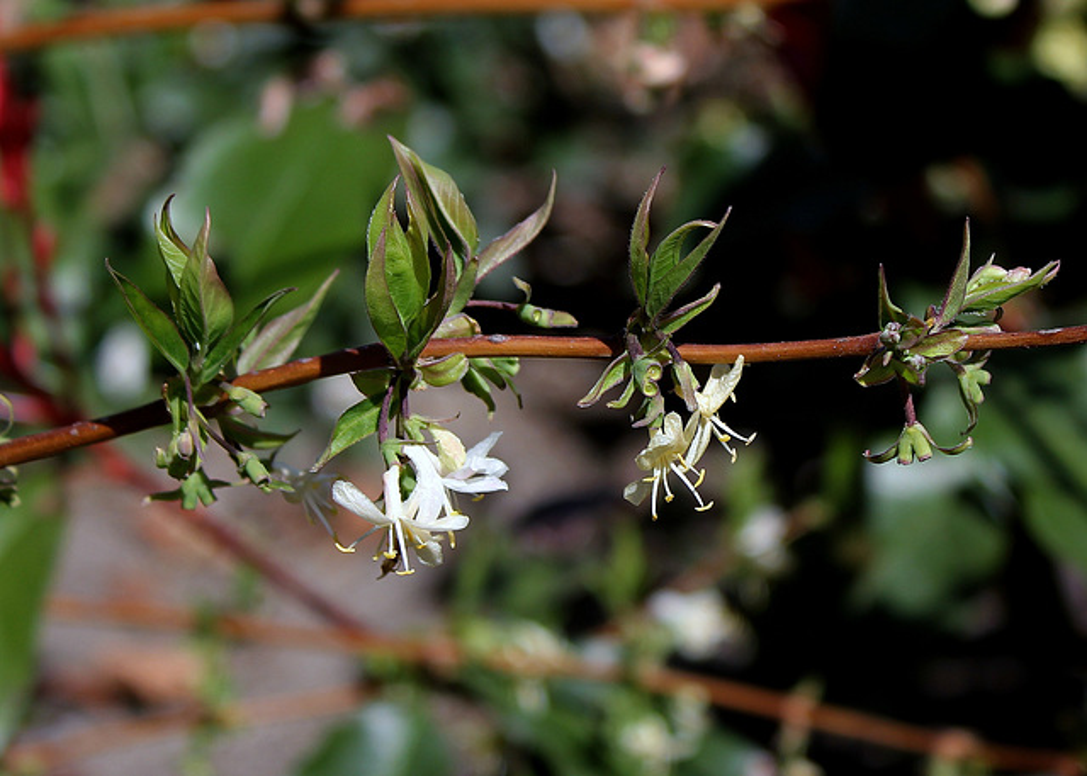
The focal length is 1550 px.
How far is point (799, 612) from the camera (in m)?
0.460
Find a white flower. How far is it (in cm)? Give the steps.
Pixel: (403, 517)
Edges: (333, 489), (457, 530)
Span in pixels = √((457 - 333)² + (530 - 489)²) = 131 px
Actual span ≈ 1.7 cm
Distance from the camera = focal length × actual span / span in pixels = 1550 × 1.7 / 131 = 20.1 cm
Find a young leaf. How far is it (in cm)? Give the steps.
Pixel: (202, 296)
Edges: (206, 214), (206, 350)
Span in pixels = 350 - 214 = 136 px
Actual span ≈ 1.7 cm
Distance from the camera = focal length × actual span / span in pixels = 1550 × 1.7 / 136 = 19.4 cm
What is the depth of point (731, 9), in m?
0.361
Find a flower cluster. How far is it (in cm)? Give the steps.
Pixel: (408, 498)
Edges: (311, 520), (505, 472)
Span in pixels = √((505 - 311)² + (520 - 472)²) = 200 px
Actual span ≈ 2.6 cm
Distance from the camera = focal length × actual span / span in pixels = 1550 × 2.6 / 200 = 20.1 cm
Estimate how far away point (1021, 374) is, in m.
0.366
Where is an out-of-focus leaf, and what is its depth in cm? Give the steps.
Pixel: (284, 192)
Edges: (179, 219), (391, 160)
Span in pixels = √((391 - 179)² + (219 - 160)²) = 220 px
Actual span ≈ 5.7 cm
Distance from the camera = focal length × actual span / span in pixels = 1550 × 5.7 / 220 = 40.2 cm
